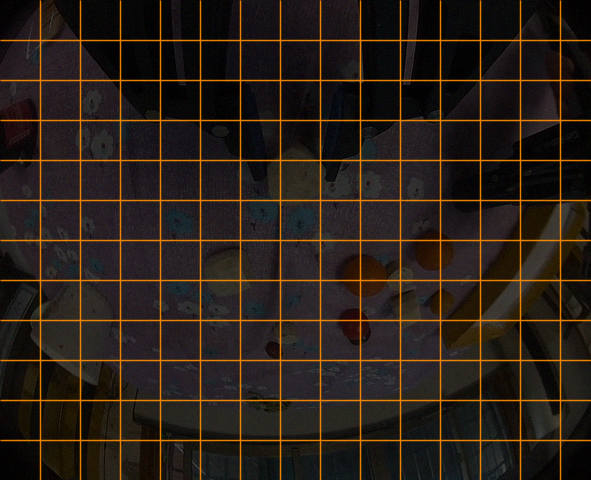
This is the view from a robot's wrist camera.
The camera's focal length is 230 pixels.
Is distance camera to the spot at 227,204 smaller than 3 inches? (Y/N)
N
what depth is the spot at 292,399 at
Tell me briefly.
Depth: 17.1 inches.
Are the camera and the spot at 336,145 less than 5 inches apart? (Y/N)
Y
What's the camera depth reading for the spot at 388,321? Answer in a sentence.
I'd estimate 9.8 inches.
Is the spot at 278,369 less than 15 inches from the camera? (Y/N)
Y
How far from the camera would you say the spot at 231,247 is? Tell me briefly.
6.5 inches.
